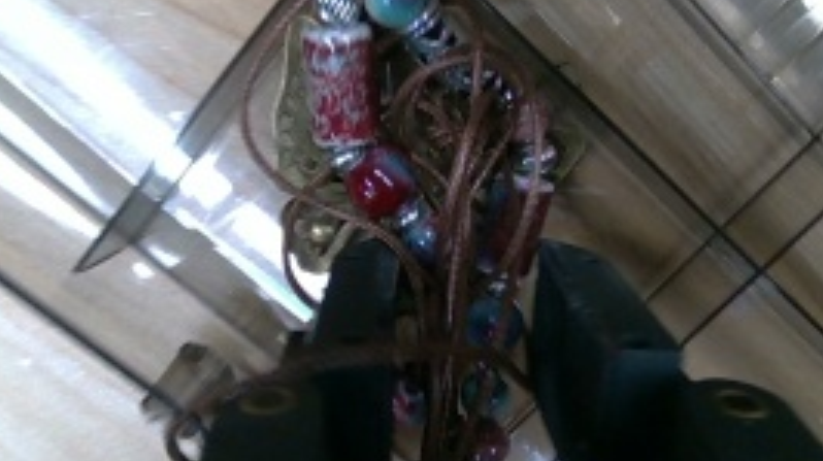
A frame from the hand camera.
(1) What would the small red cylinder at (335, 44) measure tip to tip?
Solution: 1.6 centimetres
